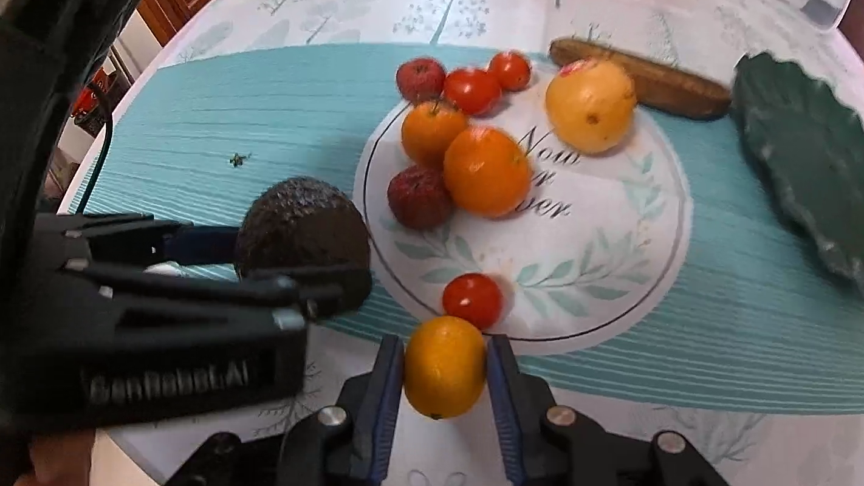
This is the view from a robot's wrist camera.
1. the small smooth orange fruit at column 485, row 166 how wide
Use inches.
1.7
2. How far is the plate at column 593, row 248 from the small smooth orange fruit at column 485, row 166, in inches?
2.9
